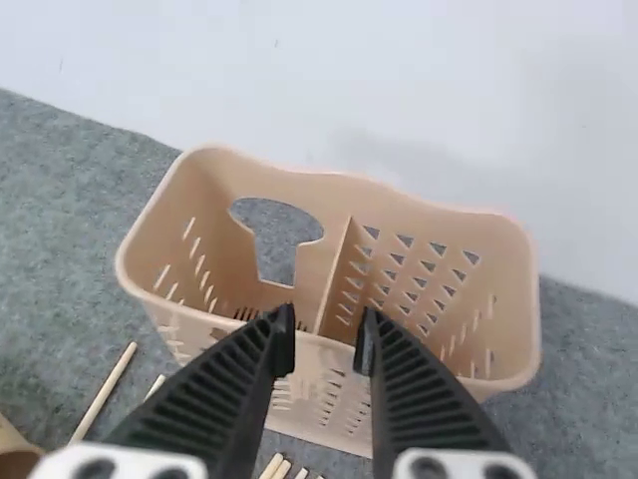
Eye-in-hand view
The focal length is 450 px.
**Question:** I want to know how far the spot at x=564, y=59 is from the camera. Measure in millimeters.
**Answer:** Approx. 218 millimeters

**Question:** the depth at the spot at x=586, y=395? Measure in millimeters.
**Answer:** Approx. 291 millimeters

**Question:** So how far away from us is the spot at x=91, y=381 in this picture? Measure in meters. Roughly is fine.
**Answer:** Approx. 0.28 meters

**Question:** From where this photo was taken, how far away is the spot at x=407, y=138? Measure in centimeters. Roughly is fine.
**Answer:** Approx. 29 centimeters

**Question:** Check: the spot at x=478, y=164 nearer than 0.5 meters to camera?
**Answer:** Yes

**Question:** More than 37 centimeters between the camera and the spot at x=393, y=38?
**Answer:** No

